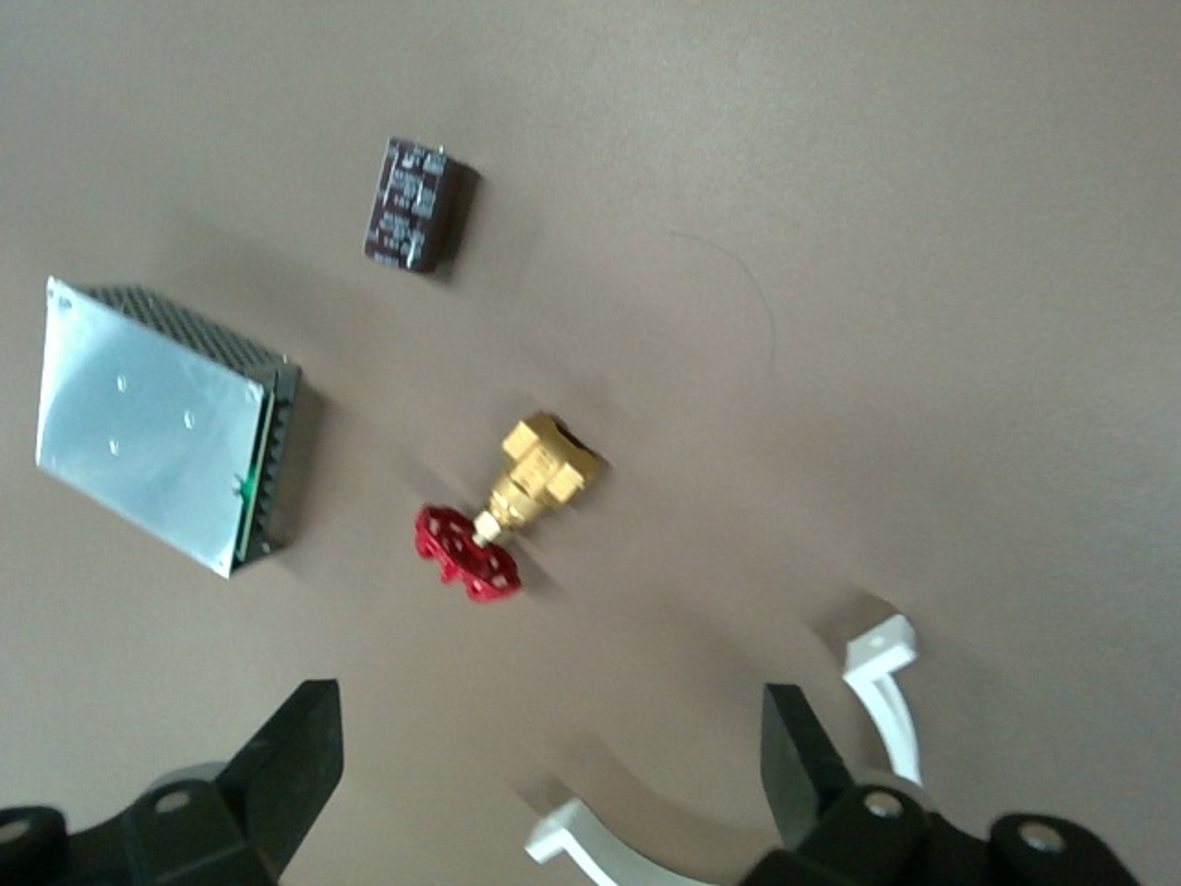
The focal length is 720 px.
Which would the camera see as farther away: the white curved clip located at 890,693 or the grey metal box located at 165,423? Farther: the grey metal box
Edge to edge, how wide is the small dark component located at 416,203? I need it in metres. Around 0.028 m across.
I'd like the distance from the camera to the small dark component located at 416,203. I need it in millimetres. About 273 mm.
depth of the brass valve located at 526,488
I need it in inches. The depth is 11.2 in.
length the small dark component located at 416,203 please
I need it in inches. Around 1.8 in long.
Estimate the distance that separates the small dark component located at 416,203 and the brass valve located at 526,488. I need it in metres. Estimated: 0.118 m.
